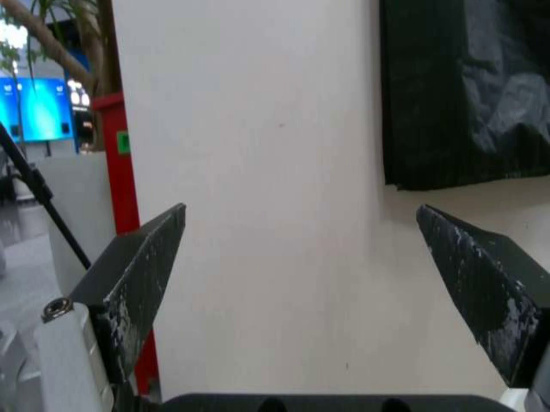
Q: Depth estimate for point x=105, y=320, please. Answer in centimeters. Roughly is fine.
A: Approximately 7 centimeters
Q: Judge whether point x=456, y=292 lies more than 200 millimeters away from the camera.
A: Nope
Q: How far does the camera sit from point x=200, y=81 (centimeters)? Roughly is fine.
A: Approximately 46 centimeters
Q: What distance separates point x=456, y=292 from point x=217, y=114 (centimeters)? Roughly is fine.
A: Approximately 42 centimeters
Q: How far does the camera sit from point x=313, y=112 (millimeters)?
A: Approximately 437 millimeters
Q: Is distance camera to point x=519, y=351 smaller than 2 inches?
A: Nope
